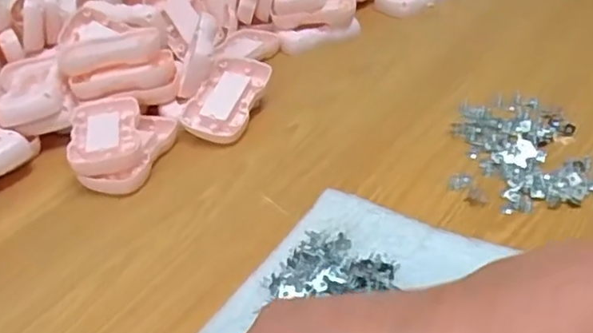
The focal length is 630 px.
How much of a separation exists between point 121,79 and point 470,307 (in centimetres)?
40.9

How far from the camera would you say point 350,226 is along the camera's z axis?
41.0 centimetres

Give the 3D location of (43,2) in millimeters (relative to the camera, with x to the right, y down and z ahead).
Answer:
(-258, -167, 642)

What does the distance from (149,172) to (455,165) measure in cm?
23.6

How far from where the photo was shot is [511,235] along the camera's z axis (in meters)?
0.403

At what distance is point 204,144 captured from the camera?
1.724ft

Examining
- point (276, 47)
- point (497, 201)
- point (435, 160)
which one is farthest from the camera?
point (276, 47)

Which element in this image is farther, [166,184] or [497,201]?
[166,184]

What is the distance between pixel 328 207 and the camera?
1.414 feet

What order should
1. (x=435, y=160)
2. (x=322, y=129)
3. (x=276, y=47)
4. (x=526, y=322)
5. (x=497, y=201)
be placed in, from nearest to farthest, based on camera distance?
1. (x=526, y=322)
2. (x=497, y=201)
3. (x=435, y=160)
4. (x=322, y=129)
5. (x=276, y=47)

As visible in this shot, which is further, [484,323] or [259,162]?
[259,162]

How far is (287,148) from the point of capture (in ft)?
1.669

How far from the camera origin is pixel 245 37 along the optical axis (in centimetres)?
67.0

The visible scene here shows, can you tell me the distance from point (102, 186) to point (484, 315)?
342mm

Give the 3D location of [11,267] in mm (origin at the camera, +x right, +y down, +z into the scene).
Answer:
(-194, 69, 429)

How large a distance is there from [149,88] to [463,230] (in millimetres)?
296

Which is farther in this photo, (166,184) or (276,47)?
(276,47)

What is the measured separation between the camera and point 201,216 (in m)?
0.456

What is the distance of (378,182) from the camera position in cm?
46.6

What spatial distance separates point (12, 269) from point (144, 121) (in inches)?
6.67

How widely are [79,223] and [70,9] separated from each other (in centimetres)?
27.5

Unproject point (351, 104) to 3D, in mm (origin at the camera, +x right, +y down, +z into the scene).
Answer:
(49, -56, 558)

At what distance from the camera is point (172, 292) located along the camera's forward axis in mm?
402
